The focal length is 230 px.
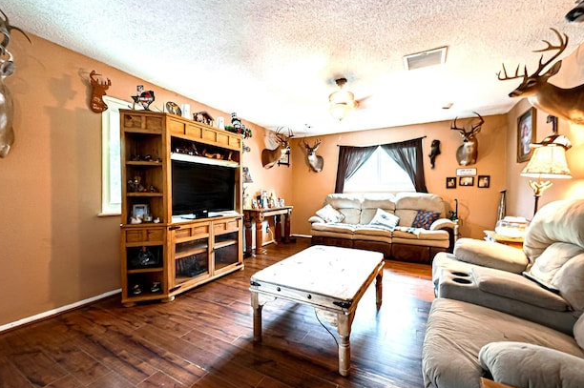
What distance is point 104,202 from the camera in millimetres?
2557

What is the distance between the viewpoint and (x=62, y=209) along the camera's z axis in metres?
2.28

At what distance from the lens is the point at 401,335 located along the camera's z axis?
1.86 metres

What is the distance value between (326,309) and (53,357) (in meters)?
1.96

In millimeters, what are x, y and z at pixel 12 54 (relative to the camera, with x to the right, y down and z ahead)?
(-2358, -1177, 2014)

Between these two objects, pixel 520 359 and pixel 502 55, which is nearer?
pixel 520 359

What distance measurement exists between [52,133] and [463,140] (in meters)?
5.77

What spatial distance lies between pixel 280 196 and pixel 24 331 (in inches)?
165

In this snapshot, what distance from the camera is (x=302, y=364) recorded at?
1.55m

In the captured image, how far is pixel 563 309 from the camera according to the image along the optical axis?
1.22 meters

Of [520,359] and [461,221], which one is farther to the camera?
[461,221]

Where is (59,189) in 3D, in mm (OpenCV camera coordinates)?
(-2227, -43, 2258)

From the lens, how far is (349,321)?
146cm

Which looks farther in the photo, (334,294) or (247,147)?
(247,147)

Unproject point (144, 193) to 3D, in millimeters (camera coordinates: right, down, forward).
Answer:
(-1555, -8, 2469)

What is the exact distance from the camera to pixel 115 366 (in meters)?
1.55

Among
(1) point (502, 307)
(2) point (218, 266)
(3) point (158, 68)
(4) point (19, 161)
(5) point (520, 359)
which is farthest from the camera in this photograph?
(2) point (218, 266)

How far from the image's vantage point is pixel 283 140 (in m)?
5.23

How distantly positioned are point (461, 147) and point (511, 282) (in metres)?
3.63

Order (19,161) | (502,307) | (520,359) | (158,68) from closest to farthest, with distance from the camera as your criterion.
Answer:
(520,359)
(502,307)
(19,161)
(158,68)

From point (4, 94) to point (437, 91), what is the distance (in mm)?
4403

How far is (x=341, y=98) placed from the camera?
286 centimetres

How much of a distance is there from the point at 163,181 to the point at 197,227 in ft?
2.16
